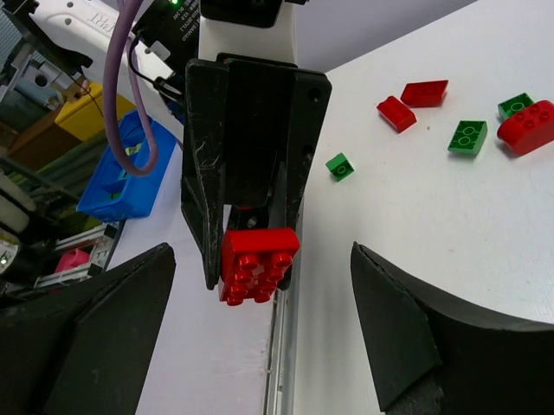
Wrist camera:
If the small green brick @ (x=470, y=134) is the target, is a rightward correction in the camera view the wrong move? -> no
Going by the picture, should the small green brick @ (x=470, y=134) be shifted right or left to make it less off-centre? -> left
